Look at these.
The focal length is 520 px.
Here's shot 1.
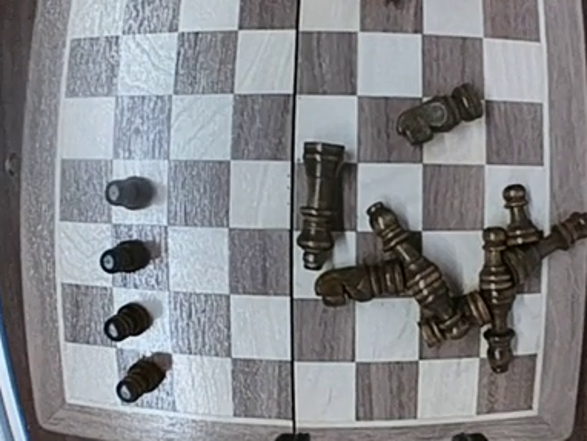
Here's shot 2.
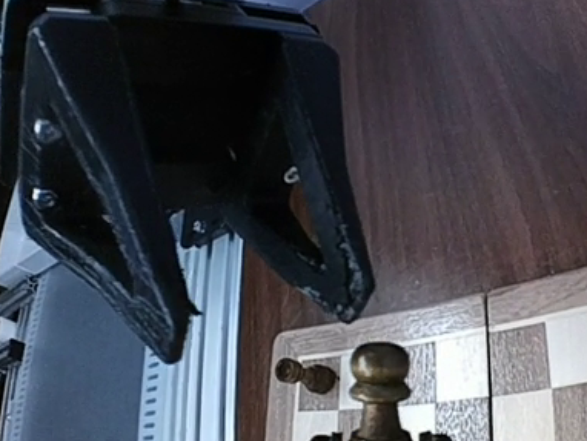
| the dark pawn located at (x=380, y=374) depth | 8.7 cm |
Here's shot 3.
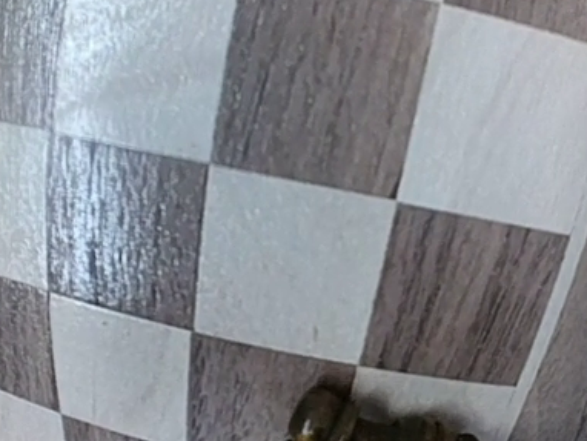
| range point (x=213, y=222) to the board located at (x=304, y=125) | 2.2 cm |
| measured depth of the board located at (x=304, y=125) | 7.7 cm |
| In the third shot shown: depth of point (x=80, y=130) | 8.2 cm |
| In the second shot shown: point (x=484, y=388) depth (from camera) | 21.6 cm |
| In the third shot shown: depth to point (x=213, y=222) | 8.4 cm |
